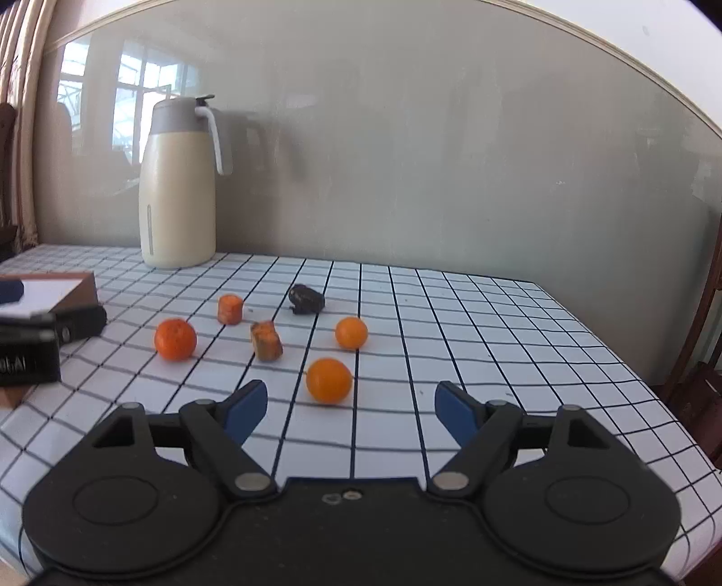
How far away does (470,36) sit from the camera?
1.434ft

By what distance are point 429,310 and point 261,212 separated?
14.01 inches

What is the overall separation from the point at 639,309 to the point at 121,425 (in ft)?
3.170

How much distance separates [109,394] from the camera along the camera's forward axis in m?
0.216

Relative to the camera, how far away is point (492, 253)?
1.969ft

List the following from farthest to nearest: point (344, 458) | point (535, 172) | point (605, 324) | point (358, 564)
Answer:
point (605, 324)
point (535, 172)
point (344, 458)
point (358, 564)

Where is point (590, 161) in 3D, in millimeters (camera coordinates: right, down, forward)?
(476, -295, 513)

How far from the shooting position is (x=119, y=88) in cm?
47.0

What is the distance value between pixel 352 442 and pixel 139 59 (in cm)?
79.3

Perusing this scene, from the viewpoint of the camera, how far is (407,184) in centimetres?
55.8

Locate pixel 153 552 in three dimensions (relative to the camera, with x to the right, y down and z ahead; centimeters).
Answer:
(-3.0, 3.7, 3.3)

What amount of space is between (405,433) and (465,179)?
0.481 meters

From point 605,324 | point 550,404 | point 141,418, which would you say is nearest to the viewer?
point 141,418

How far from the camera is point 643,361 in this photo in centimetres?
68.9

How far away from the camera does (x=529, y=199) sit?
1.825 ft

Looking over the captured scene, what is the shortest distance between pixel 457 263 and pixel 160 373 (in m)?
0.526

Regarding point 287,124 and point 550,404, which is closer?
point 550,404

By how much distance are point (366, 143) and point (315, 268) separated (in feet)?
0.770

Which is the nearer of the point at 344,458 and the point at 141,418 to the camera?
the point at 141,418

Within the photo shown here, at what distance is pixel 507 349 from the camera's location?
0.349m

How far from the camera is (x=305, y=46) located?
460 millimetres

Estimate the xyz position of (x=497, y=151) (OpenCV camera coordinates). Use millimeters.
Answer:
(257, -281, 526)

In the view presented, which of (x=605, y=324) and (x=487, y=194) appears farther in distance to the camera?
(x=605, y=324)
